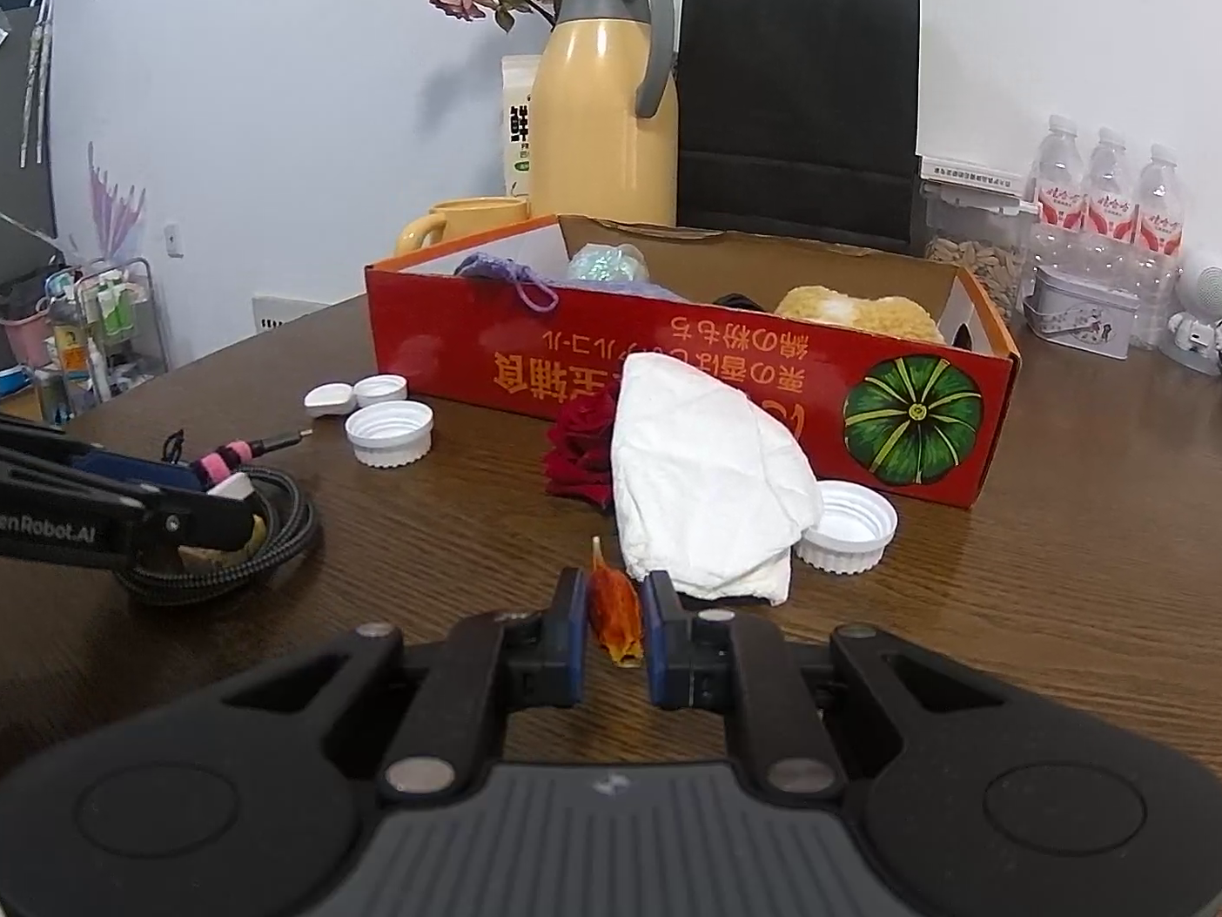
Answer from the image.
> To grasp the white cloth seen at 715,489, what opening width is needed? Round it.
7 centimeters
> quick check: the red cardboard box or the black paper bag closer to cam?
the red cardboard box
